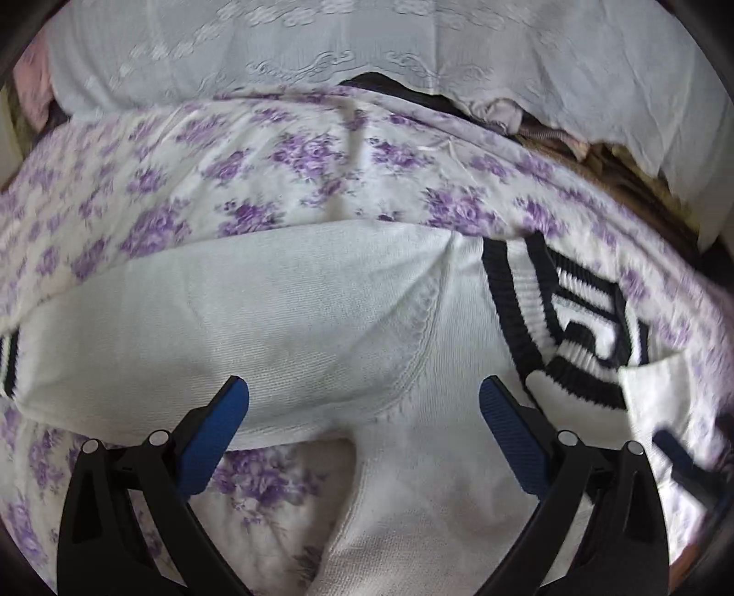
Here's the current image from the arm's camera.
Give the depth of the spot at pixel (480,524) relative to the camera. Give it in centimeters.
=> 10.2
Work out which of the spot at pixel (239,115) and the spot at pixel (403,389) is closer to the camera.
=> spot at pixel (403,389)
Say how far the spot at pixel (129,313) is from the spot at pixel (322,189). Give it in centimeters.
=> 17.7
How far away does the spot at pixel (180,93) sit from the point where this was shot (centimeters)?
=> 34.7
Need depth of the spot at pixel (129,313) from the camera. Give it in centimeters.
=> 13.4
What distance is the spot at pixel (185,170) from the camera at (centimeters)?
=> 21.3
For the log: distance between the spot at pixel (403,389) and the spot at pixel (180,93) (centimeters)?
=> 62.1
